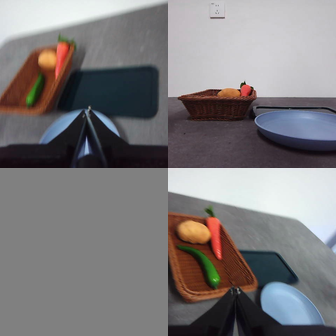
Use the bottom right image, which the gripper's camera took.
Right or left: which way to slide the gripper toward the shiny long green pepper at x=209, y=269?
left
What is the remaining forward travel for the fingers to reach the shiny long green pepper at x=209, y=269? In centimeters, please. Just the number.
26.0
